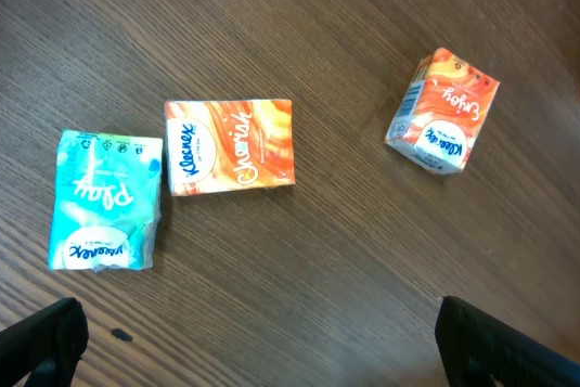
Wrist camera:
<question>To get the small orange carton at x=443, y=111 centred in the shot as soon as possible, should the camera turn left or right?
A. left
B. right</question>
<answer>B.</answer>
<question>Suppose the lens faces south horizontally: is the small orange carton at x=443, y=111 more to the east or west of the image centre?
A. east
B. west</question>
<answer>B.</answer>
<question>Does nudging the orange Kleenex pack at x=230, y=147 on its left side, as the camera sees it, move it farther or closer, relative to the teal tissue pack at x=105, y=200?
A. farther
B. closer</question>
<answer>A.</answer>
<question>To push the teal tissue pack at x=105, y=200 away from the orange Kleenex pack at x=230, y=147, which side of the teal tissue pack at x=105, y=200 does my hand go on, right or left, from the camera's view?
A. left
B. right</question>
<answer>B.</answer>
